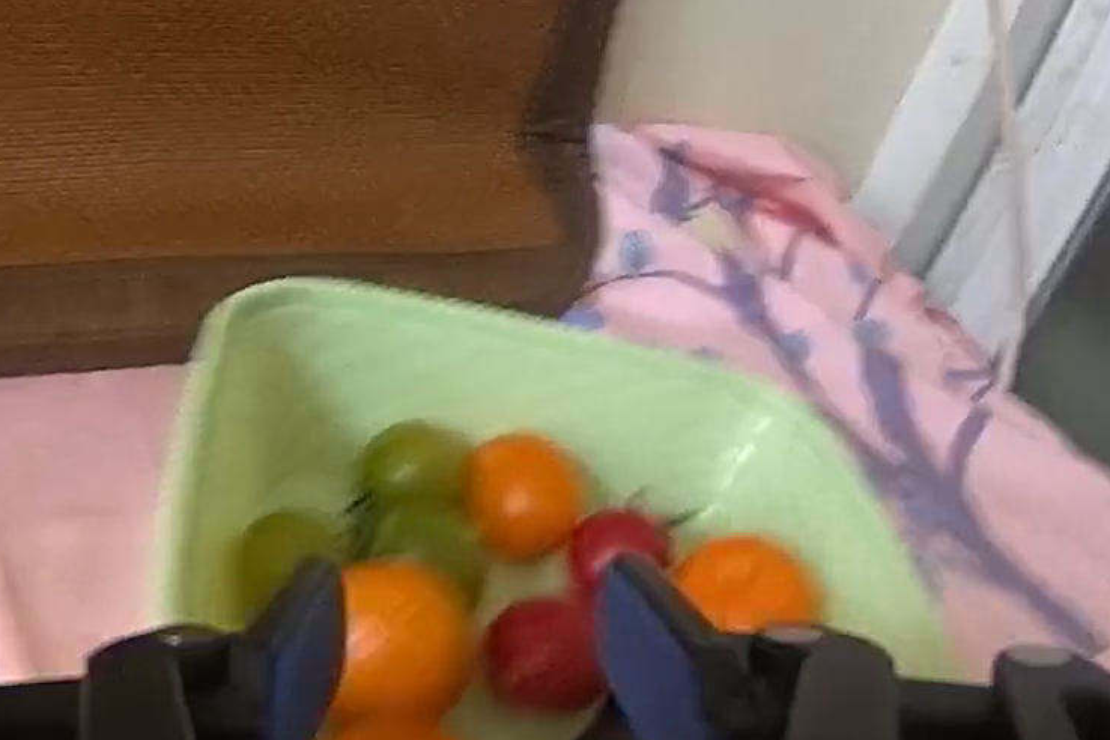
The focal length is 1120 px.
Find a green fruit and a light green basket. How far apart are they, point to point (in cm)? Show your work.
Green fruit: pixel (406, 465), depth ≈ 28.0 cm
Light green basket: pixel (307, 363), depth ≈ 28.7 cm
Gap in the image plane ≈ 3.6 cm
Depth gap = 28.7 − 28.0 = 0.7 cm
Total distance = √(gap in the image plane² + depth gap²) = √(3.6² + 0.7²) = 3.7 cm
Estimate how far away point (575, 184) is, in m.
0.46
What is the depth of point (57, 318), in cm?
31.6
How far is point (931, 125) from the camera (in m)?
0.60
